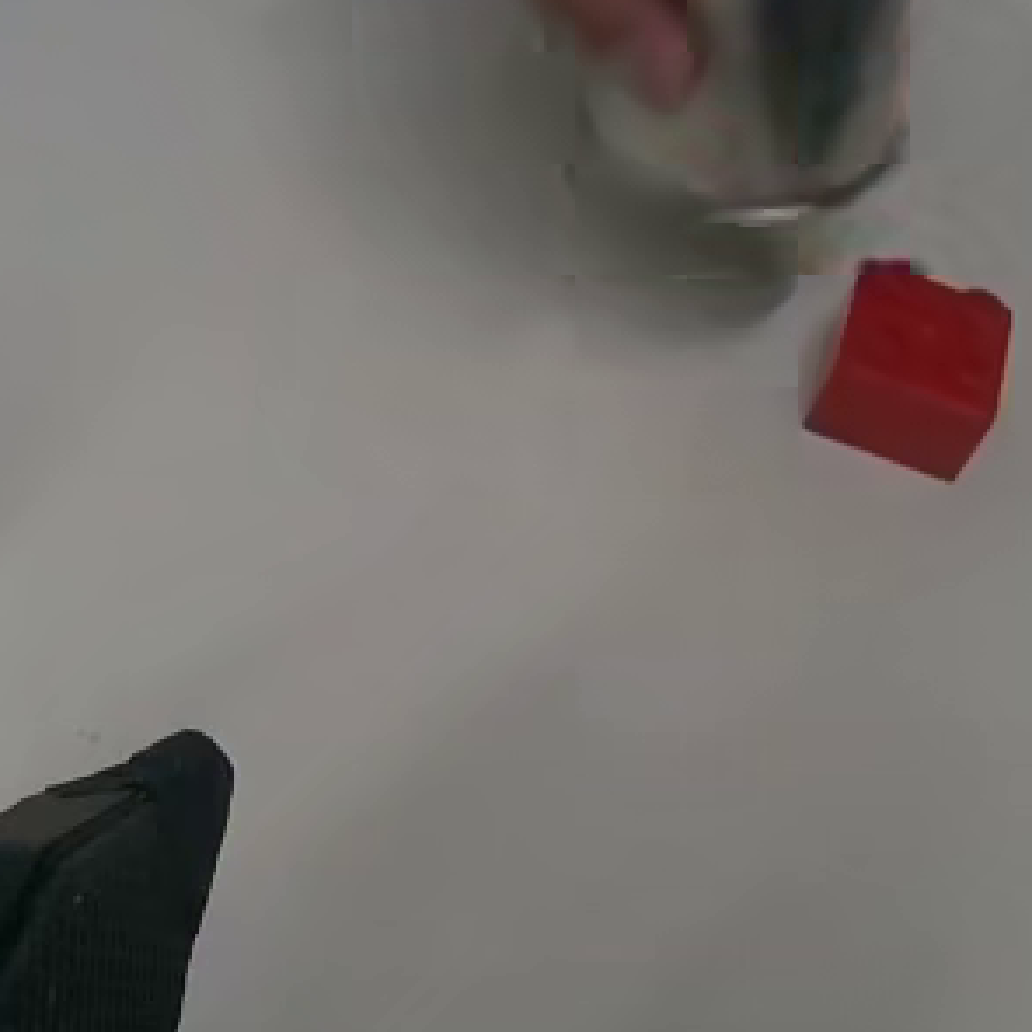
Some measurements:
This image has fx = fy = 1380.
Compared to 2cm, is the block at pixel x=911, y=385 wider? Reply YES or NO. YES
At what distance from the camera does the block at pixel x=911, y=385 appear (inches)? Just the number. 10
